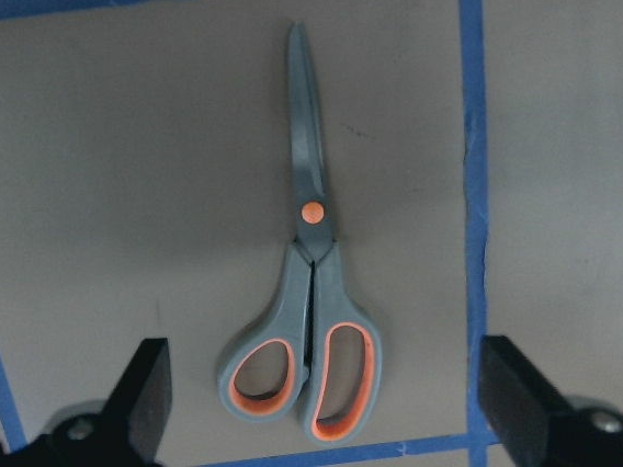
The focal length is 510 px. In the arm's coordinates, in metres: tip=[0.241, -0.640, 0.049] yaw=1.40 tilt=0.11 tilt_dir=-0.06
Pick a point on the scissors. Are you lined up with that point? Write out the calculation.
Scissors: pixel (314, 303)
Going straight down, the gripper lands at: (308, 305)
Gap right in the image ≈ 0.003 m
Gap up in the image ≈ 0.001 m
Image right, in the arm's axes = (cos(yaw), sin(yaw)) = (cos(1.40), sin(1.40)) = (0.170, 0.985)
Image up, in the arm's axes = (-sin(yaw), cos(yaw)) = (-0.985, 0.170)
Move = gap right × image right + gap up × image up = 0.003 × (0.170, 0.985) + 0.001 × (-0.985, 0.170) = (0.000, 0.003) m
Goal = tip + move = (0.241, -0.640) + (0.000, 0.003) = (0.241, -0.637) m
Distance to move = √(0.000² + 0.003²) = 0.003 m
Lined up (within 0.02 m)? 0.003 < 0.02, so yes
